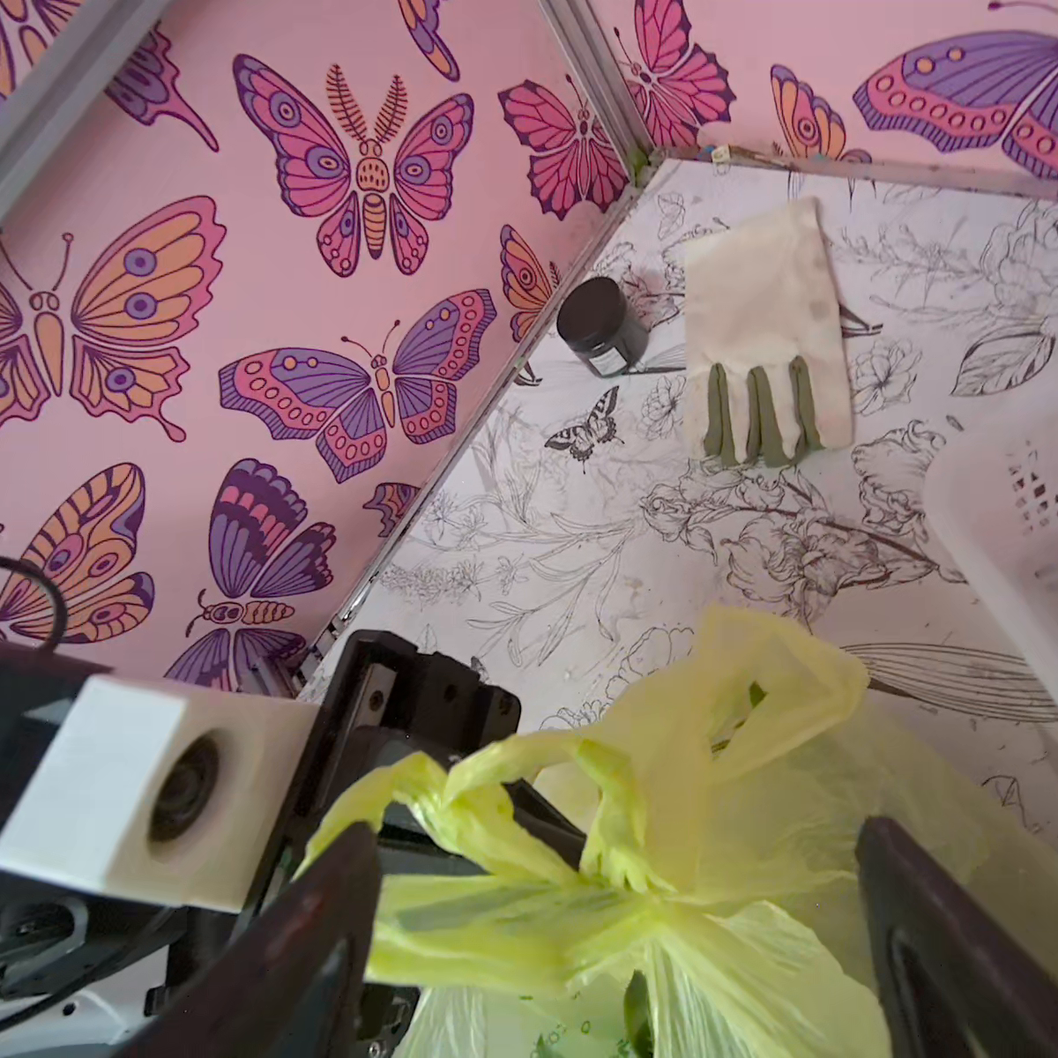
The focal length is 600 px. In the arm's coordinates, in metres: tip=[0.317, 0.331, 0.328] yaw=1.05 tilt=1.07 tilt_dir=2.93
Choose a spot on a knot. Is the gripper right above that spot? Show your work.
Knot: pixel (643, 884)
Going straight down, the gripper lands at: (888, 883)
Offset right in the picture ≈ -0.018 m
Offset up in the picture ≈ -0.002 m
Picture right, in the arm's axes = (cos(yaw), sin(yaw)) = (cos(1.05), sin(1.05)) = (0.498, 0.867)
Picture up, in the arm's axes = (-sin(yaw), cos(yaw)) = (-0.867, 0.498)
Move = offset right × picture right + offset up × picture up = -0.018 × (0.498, 0.867) + (-0.002) × (-0.867, 0.498) = (-0.007, -0.017) m
Goal = tip + move = (0.317, 0.331) + (-0.007, -0.017) = (0.310, 0.314) m
Distance to move = √((-0.007)² + (-0.017)²) = 0.018 m
Lined up (within 0.02 m)? 0.018 < 0.02, so yes
